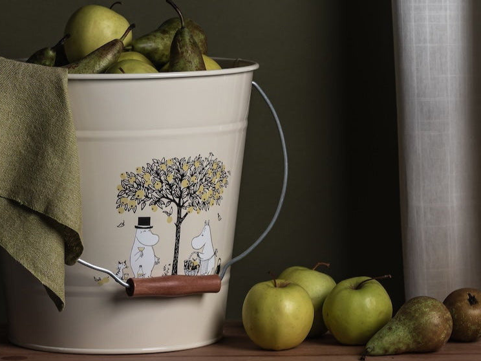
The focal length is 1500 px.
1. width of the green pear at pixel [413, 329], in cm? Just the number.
5
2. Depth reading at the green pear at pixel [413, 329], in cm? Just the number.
148
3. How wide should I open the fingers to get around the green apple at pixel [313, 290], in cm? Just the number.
7
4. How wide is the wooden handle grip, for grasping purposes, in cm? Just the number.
2
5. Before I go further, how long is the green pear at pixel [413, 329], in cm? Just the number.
9
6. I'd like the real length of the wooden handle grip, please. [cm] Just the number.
9
